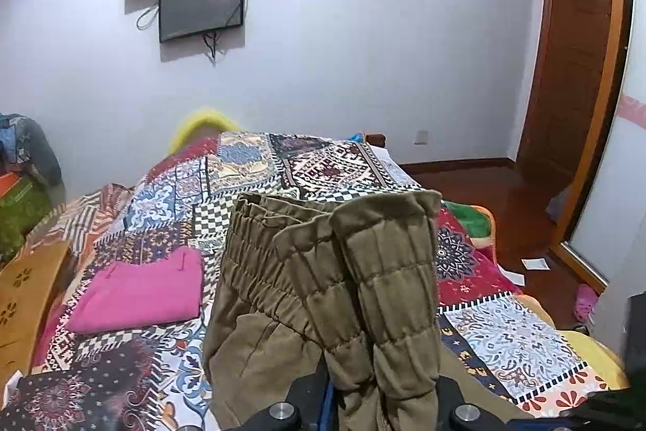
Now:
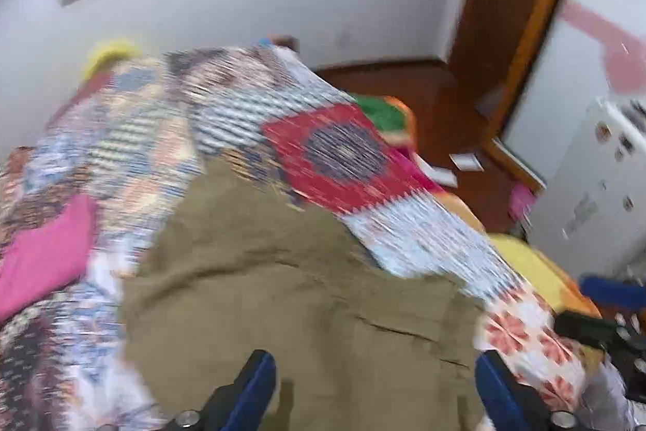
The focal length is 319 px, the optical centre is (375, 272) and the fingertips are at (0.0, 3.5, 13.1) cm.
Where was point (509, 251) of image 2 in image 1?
[577, 343]
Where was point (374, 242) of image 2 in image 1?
[467, 331]
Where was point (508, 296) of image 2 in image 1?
[575, 379]
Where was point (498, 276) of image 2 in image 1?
[568, 363]
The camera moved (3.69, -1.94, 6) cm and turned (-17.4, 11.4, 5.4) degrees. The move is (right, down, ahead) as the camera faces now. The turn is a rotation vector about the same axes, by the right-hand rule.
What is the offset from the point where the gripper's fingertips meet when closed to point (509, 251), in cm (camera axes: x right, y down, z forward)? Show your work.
Same point in image 1: (577, 343)
Lens distortion: too large to triangulate
Estimated depth ≈ 33.2 cm
Right of the camera ≈ 14.9 cm
Down from the camera ≈ -2.4 cm
From the fingertips = (right, down, depth) − fingertips = (14.9, -2.4, 33.2) − (0.0, 3.5, 13.1) = (14.9, -5.9, 20.1) cm
Between the fingers? no
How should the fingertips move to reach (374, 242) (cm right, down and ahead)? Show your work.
Same point in image 1: (467, 331)
Lens distortion: too large to triangulate
Estimated depth ≈ 31.9 cm
Right of the camera = (x − centre x) × depth ÷ focal length = (374 − 375) × 31.9 ÷ 319 = -0.1 cm
Down from the camera = (y − centre y) × depth ÷ focal length = (242 − 272) × 31.9 ÷ 319 = -3.0 cm
From the fingertips = (right, down, depth) − fingertips = (-0.1, -3.0, 31.9) − (0.0, 3.5, 13.1) = (-0.1, -6.5, 18.8) cm
Between the fingers? no
